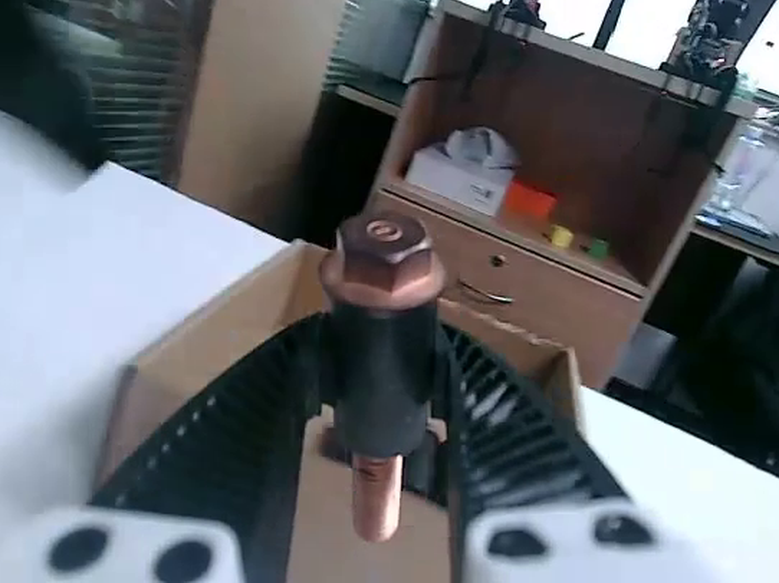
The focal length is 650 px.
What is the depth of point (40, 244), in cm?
34.0
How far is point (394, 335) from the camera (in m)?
0.116
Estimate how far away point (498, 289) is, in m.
1.031
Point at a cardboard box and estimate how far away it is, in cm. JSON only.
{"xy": [479, 187], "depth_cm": 108.0}
